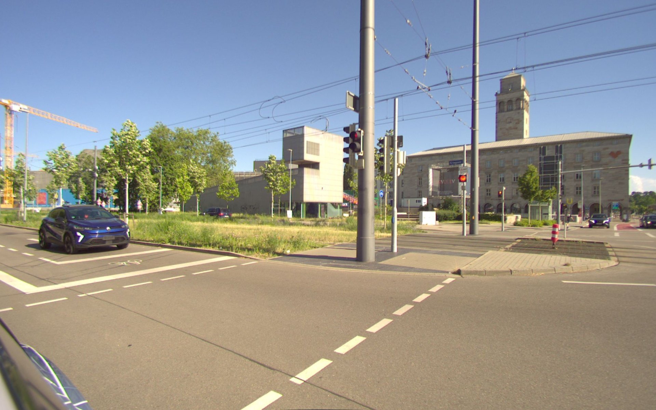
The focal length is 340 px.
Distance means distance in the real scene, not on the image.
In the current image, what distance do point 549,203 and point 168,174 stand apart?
6701 centimetres

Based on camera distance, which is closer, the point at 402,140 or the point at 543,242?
the point at 402,140

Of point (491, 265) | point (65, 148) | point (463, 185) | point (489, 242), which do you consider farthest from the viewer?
point (463, 185)

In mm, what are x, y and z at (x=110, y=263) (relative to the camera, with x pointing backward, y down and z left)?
(-9124, 1566, 5672)

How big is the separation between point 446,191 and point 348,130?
4722cm

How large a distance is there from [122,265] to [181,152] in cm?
7607

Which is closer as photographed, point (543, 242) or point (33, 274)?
point (33, 274)

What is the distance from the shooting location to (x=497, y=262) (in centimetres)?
771

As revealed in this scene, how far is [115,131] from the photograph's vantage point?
18.1 meters

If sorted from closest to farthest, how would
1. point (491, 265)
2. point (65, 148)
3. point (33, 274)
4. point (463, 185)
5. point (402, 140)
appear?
1. point (491, 265)
2. point (33, 274)
3. point (402, 140)
4. point (65, 148)
5. point (463, 185)

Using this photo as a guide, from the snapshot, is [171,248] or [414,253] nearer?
[414,253]

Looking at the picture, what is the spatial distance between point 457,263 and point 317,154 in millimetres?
45044

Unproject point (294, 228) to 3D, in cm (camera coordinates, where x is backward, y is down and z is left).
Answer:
(-2208, 152, 185)

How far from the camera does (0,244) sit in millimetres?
14707

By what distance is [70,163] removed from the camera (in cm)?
2498

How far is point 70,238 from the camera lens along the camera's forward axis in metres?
11.0

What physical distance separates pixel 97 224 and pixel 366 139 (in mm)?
9192

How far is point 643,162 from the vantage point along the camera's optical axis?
28.9 m

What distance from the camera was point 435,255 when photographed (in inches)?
370

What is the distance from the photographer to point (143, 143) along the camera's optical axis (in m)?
18.5

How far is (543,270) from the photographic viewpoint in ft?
22.8

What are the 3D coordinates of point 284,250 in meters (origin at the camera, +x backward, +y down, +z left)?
(-10.68, 1.42, 1.20)

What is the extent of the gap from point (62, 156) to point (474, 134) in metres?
28.2
